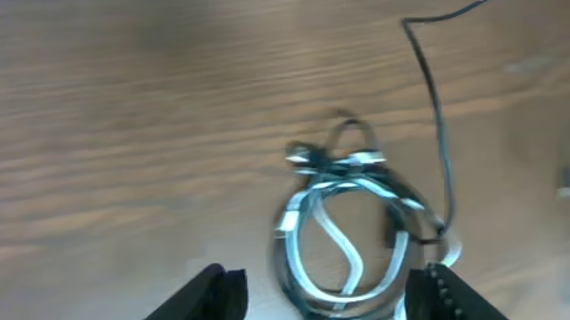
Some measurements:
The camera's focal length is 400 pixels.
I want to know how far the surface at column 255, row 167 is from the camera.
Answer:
approx. 0.357 m
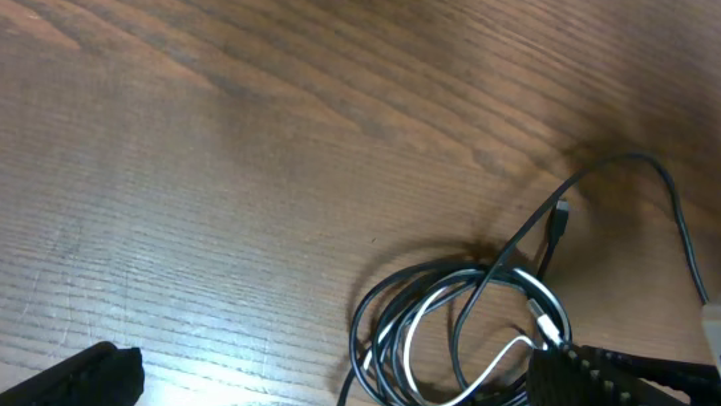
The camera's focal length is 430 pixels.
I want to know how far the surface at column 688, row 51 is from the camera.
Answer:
approx. 0.339 m
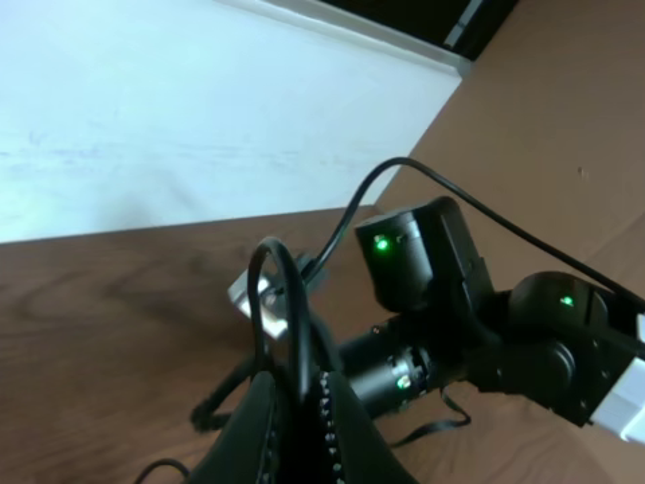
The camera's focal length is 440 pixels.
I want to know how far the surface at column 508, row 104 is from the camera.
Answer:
approx. 0.860 m
